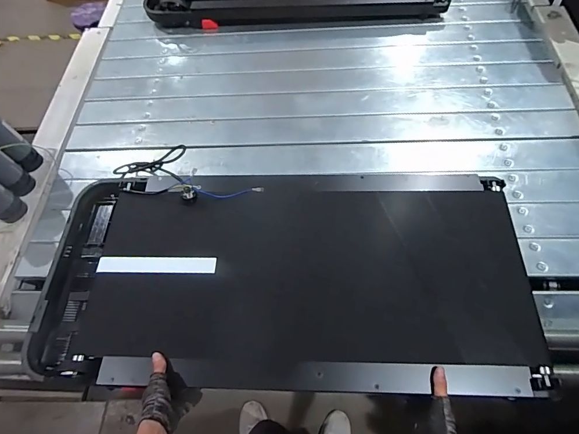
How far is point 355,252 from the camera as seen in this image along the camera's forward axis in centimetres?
78.2

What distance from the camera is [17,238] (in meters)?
0.925

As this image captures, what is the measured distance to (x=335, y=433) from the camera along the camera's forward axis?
3.996 feet

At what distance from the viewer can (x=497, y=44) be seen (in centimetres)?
112.0

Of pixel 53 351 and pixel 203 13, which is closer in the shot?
pixel 53 351

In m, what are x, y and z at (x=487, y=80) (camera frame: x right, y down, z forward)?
(0.600, -0.414, 1.059)

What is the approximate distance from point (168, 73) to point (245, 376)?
38.34 inches

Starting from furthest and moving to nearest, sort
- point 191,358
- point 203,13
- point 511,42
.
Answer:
point 203,13
point 511,42
point 191,358

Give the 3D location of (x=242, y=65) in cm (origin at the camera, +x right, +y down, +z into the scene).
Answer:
(-16.0, -51.9, 120.8)

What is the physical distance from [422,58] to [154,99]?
0.871m

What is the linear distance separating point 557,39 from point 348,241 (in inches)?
39.12

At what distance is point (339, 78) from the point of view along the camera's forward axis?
3.877 ft

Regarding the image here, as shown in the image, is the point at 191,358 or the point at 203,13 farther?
the point at 203,13

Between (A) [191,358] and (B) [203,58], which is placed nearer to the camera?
(A) [191,358]

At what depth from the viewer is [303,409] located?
130.1 cm

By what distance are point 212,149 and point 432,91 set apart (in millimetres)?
677

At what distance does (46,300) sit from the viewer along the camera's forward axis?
2.571 feet

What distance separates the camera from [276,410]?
129.0 cm

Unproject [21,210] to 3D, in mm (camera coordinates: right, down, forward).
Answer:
(-706, -18, 942)

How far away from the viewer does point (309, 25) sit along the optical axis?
126.8 cm

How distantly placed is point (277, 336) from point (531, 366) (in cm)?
49.7

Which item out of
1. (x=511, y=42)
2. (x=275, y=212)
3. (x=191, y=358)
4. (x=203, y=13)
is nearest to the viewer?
(x=191, y=358)

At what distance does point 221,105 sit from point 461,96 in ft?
2.341
